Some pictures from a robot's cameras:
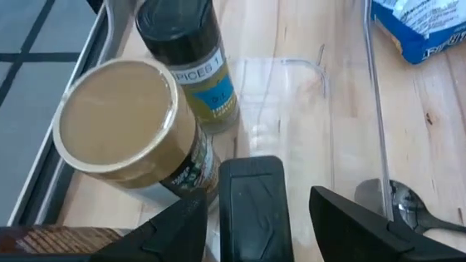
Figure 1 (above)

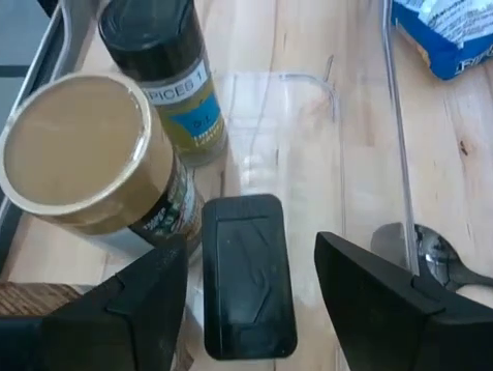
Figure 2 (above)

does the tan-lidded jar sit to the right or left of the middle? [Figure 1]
left
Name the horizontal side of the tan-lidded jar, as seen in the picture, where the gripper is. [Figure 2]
right
